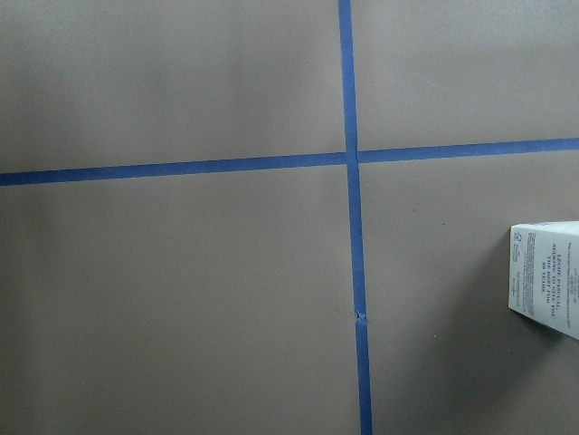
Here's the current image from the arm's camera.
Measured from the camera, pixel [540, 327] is 356 mm away.
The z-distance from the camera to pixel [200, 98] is 339 mm.
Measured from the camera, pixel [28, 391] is 353 mm away.
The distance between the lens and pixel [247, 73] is 339 mm.
